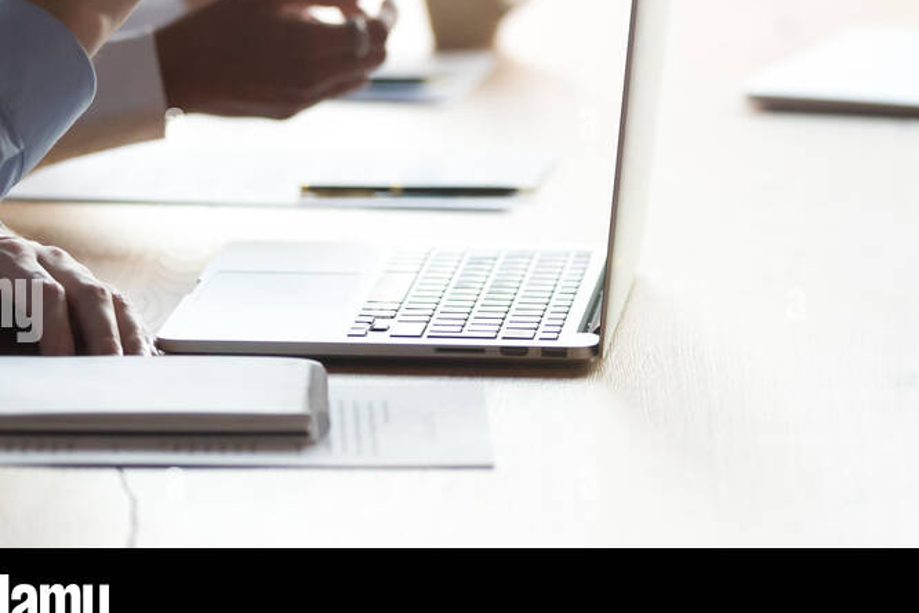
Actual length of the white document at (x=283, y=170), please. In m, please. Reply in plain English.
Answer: 0.31 m.
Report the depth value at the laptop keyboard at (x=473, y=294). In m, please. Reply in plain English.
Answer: Approximately 1.45 m.
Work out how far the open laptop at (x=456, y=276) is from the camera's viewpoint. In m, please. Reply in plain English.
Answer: The depth is 1.48 m.
